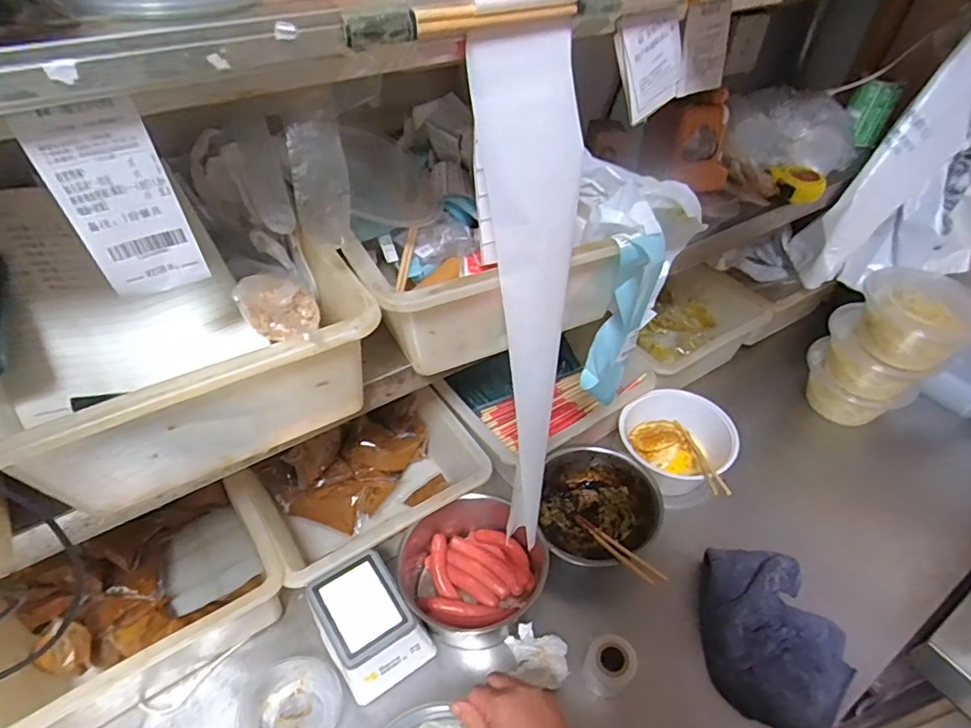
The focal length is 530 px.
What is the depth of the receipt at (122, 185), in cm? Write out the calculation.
Opposite edges: (66, 106), (159, 293)
Real size ≈ 12.1 cm
Size in pixels = √((159 − 66)² + (293 − 106)²) = 209 px
Distance from the camera = focal length × real size ÷ size in pixels = 530 × 12.1 ÷ 209 = 30.7 cm
